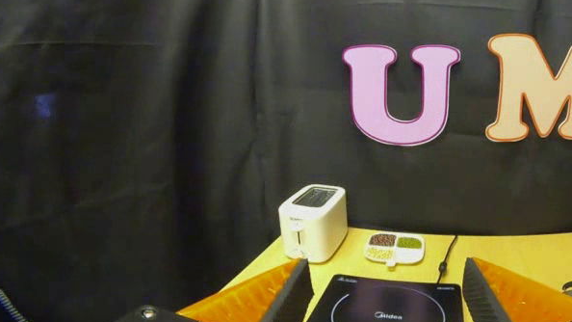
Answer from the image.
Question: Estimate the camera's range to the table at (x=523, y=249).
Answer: 59.9 centimeters

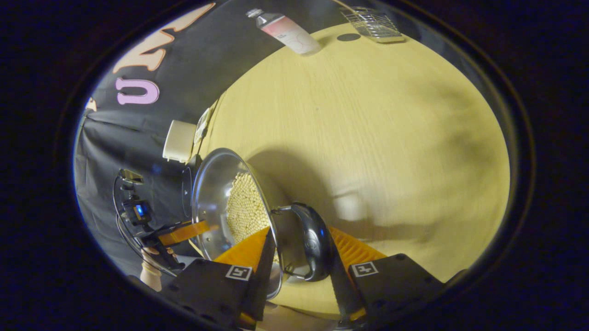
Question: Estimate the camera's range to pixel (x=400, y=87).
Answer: 12.0 centimeters

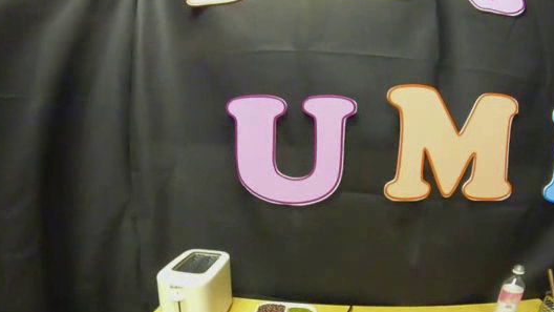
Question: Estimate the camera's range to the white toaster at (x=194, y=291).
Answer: 58.7 centimeters

